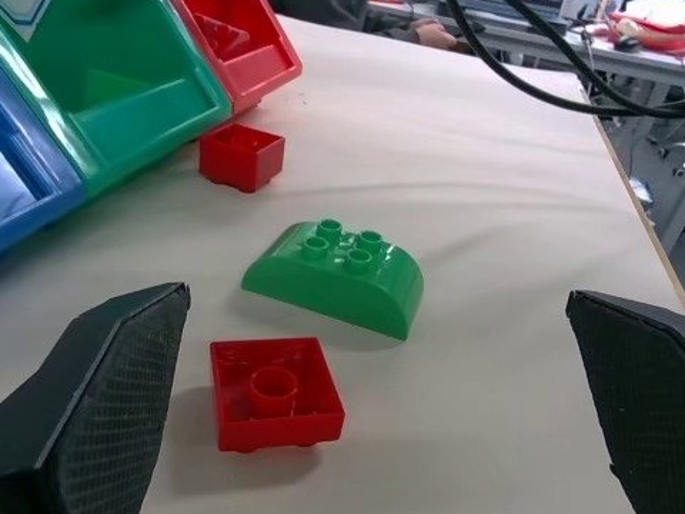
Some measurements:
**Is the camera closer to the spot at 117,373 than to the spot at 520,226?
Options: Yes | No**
Yes

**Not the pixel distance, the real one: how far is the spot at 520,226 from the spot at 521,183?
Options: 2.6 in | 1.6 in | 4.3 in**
2.6 in

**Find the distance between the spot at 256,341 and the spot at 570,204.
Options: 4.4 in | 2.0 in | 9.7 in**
9.7 in

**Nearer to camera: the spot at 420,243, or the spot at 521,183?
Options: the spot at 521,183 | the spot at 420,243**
the spot at 420,243

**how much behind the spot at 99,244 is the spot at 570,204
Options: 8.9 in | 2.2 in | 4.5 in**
4.5 in

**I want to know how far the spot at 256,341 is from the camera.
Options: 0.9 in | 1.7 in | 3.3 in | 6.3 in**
6.3 in

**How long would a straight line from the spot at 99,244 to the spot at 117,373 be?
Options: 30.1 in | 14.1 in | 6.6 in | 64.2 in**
6.6 in

